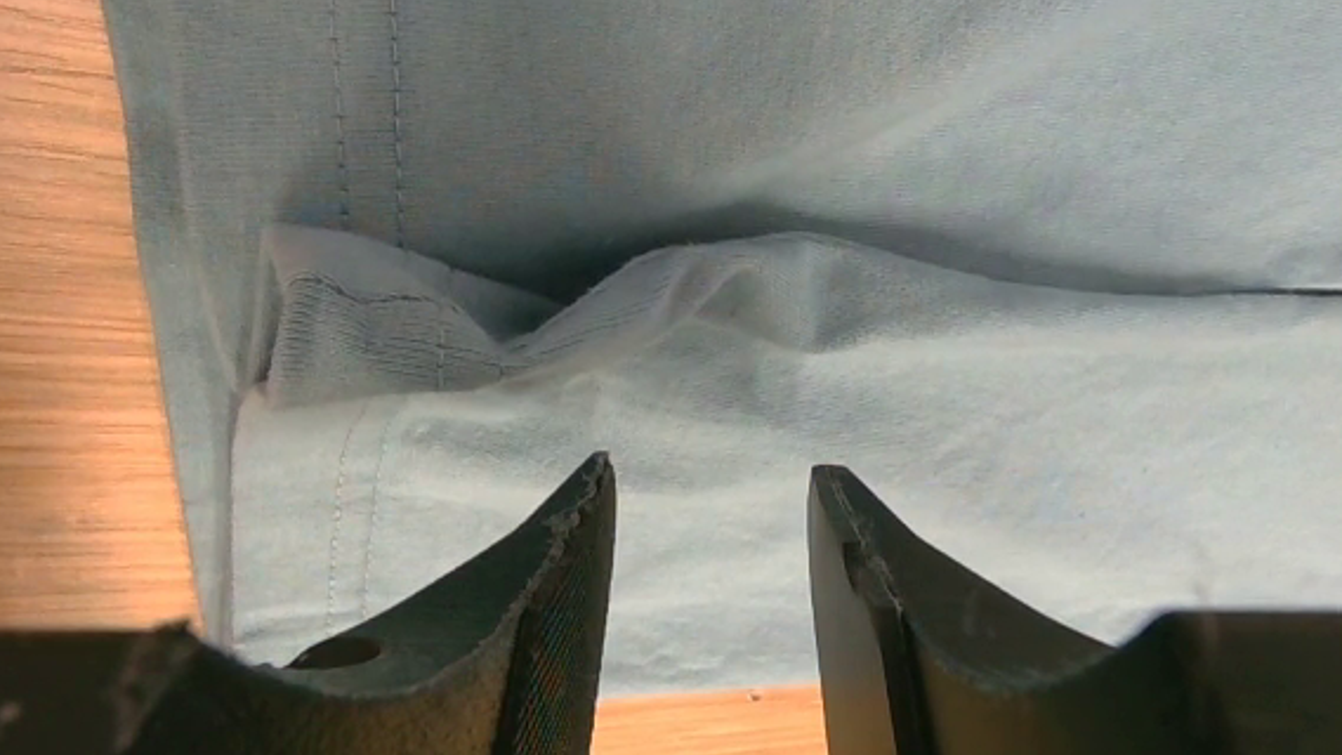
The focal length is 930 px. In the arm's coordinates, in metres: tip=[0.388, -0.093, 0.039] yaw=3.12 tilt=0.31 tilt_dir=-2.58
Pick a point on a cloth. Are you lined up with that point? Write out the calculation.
Cloth: at (1130, 48)
Spot straight below the gripper: (689, 393)
Error right in the image ≈ 0.067 m
Error up in the image ≈ 0.057 m
Image right, in the arm's axes = (cos(yaw), sin(yaw)) = (cos(3.12), sin(3.12)) = (-1.000, 0.022)
Image up, in the arm's axes = (-sin(yaw), cos(yaw)) = (-0.022, -1.000)
Move = error right * image right + error up * image up = 0.067 * (-1.000, 0.022) + 0.057 * (-0.022, -1.000) = (-0.068, -0.056) m
Goal = tip + move = (0.388, -0.093) + (-0.068, -0.056) = (0.320, -0.149) m
Distance to move = sqrt((-0.068)^2 + (-0.056)^2) = 0.088 m
Lined up (within 0.02 m)? 0.088 >= 0.02, so no
